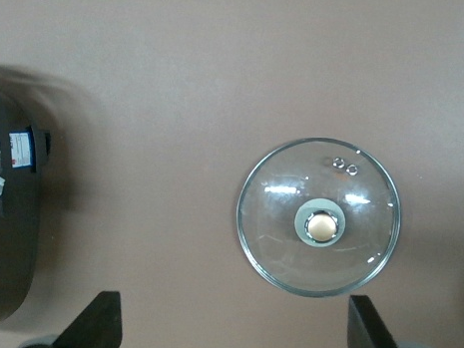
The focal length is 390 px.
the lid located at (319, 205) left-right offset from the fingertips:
9 cm to the right
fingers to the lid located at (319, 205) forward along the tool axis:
38 cm
